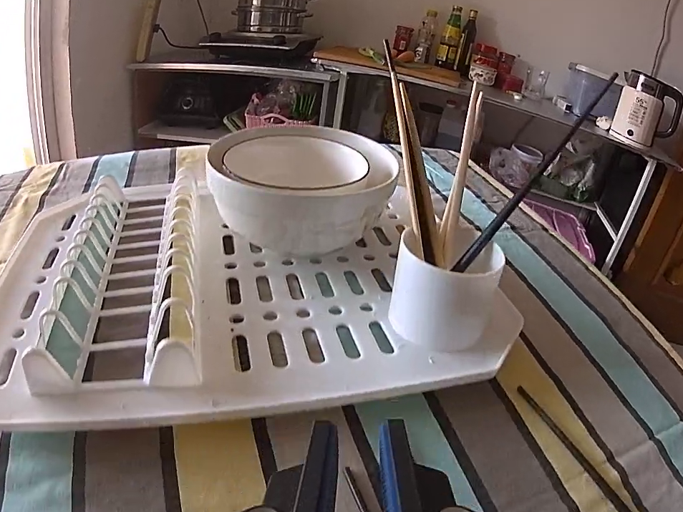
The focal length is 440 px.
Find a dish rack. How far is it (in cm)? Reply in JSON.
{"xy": [127, 311], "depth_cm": 27.2}
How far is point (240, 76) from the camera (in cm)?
132.7
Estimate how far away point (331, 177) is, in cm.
35.8
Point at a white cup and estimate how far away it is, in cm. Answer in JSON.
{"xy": [441, 311], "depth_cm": 26.4}
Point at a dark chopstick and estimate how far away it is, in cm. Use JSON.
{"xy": [481, 243], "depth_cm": 28.3}
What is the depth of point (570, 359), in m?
0.318
